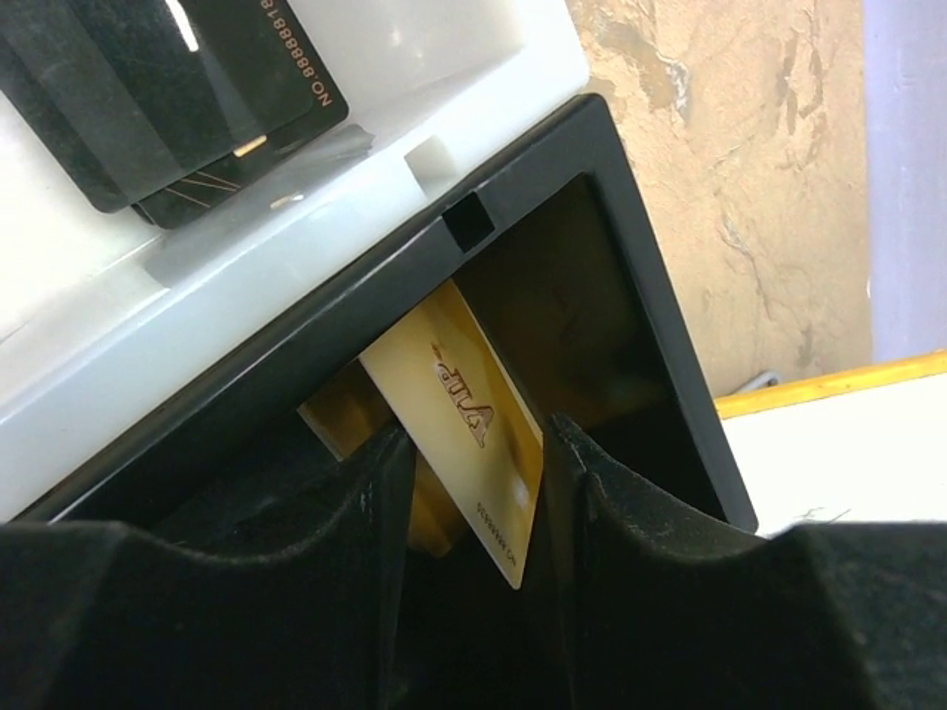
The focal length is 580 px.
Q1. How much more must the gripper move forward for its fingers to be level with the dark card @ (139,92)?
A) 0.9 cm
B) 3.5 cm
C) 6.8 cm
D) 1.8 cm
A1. B

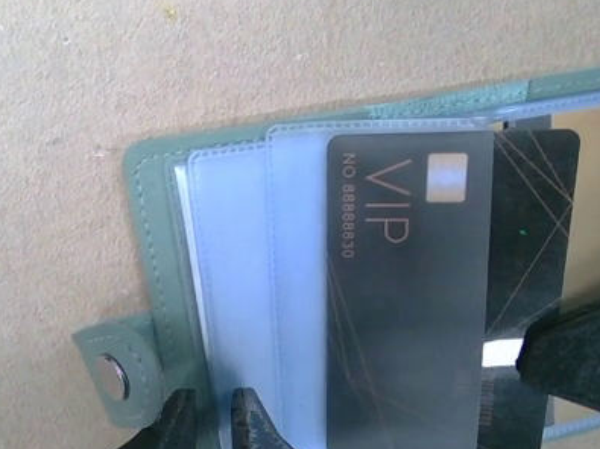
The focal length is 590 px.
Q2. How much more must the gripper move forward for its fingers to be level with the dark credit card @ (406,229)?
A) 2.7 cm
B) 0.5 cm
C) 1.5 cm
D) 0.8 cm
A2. A

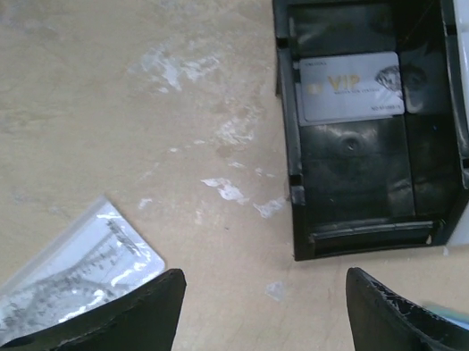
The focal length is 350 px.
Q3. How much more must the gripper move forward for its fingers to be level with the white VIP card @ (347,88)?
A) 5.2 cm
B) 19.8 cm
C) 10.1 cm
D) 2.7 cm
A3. B

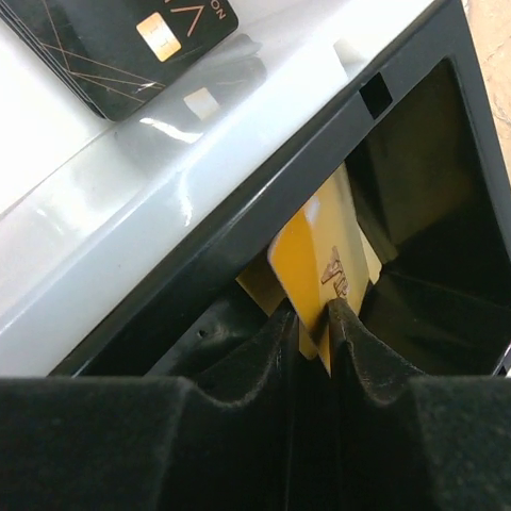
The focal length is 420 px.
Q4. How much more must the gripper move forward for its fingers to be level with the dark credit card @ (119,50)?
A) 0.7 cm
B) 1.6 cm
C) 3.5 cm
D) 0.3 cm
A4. C

